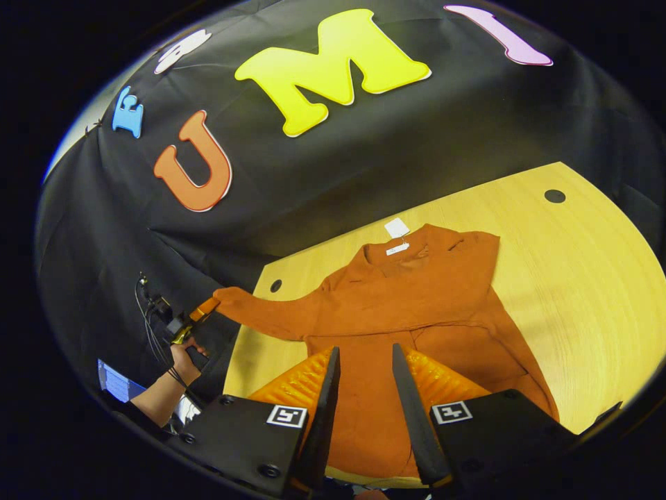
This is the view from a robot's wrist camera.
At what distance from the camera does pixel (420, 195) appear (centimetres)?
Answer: 53.9 cm
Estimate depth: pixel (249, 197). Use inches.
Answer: 23.3 in
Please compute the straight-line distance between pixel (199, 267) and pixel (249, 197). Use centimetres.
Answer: 53.7 cm
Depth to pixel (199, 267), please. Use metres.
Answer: 0.885 m
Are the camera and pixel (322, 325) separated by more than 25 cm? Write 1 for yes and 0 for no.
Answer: 1
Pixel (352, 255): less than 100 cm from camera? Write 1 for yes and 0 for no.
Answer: 1
